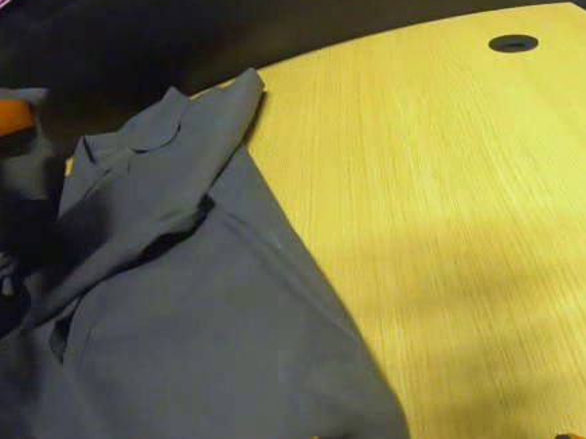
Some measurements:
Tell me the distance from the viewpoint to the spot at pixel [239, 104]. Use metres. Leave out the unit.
0.449

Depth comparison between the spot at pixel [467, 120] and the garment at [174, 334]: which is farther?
spot at pixel [467, 120]

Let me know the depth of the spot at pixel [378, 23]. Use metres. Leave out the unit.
0.518

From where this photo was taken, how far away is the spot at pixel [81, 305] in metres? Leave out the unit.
0.336

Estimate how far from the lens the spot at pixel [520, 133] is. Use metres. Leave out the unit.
0.279

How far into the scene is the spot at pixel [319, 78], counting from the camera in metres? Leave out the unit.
0.490

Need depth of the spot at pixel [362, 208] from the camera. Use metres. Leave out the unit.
0.294

